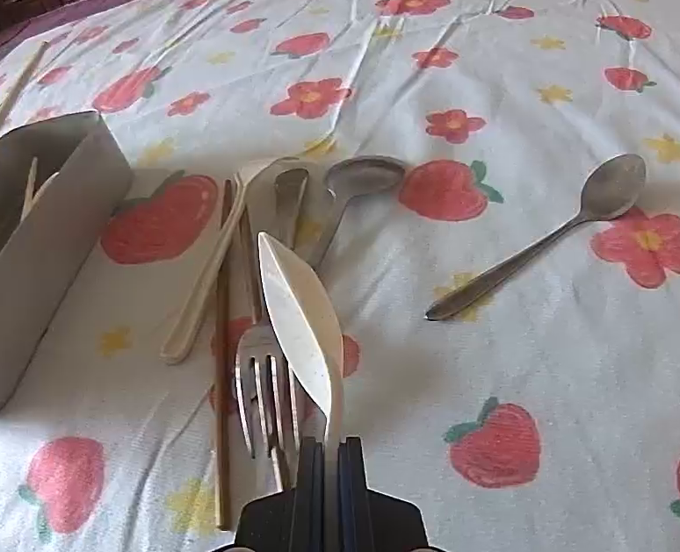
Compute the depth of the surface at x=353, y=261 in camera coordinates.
Estimated at 0.261 metres.
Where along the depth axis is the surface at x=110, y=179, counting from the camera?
0.328 metres.
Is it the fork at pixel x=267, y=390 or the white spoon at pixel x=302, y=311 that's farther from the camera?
The fork lies farther out.
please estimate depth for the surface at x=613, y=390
Estimated at 0.190 metres.
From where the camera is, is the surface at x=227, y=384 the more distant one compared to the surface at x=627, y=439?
yep
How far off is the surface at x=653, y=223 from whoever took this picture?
Depth: 0.239 metres.
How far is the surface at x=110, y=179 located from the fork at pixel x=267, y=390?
The distance is about 0.203 metres.
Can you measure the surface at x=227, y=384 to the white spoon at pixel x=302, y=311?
roughly 0.099 metres
